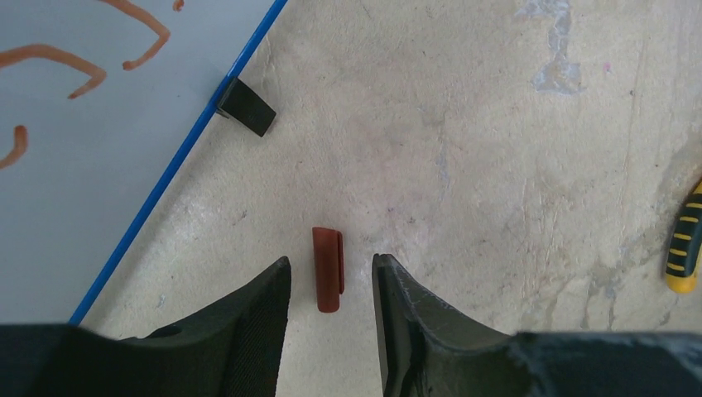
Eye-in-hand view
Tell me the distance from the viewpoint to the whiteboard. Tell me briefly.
About 3.6 in from the camera.
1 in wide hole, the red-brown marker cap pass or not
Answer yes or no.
yes
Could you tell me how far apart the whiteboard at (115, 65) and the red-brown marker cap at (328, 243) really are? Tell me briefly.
Straight line: 4.3 in.
